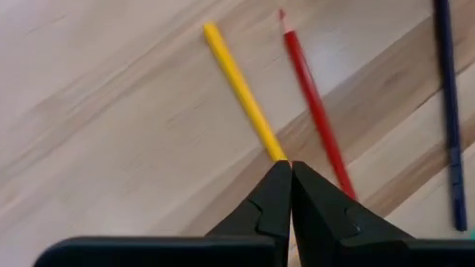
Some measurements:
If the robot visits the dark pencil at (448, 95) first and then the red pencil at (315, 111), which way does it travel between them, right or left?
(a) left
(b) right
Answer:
a
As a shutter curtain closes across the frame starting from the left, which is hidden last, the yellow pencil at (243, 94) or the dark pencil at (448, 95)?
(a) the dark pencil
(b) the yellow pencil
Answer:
a
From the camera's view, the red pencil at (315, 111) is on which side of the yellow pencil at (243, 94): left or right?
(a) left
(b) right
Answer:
b
